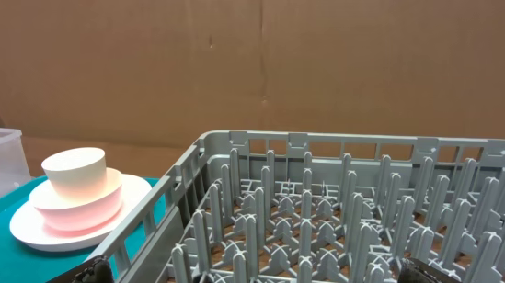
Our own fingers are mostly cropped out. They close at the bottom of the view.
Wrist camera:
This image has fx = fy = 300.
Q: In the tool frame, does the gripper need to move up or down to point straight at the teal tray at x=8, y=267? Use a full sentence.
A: To aim directly at the teal tray at x=8, y=267, the end effector must shift, in its own frame, down.
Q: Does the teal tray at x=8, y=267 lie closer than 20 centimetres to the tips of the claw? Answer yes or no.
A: No
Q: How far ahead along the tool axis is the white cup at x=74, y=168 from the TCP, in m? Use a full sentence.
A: For the fingertips to be even with the white cup at x=74, y=168, the arm must advance 0.273 metres.
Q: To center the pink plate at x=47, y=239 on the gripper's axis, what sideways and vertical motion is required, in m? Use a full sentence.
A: The alignment correction needed for the pink plate at x=47, y=239 in the gripper frame is 0.261 metres to the left and 0.168 metres down.
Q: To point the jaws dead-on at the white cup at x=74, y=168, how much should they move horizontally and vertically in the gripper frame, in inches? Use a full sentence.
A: To center the white cup at x=74, y=168 on the tool axis, the gripper moves 9.2 inches to the left and 3.7 inches down.
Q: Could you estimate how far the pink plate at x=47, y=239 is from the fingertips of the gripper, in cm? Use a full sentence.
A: The pink plate at x=47, y=239 lies roughly 38.3 centimetres from the fingertips.
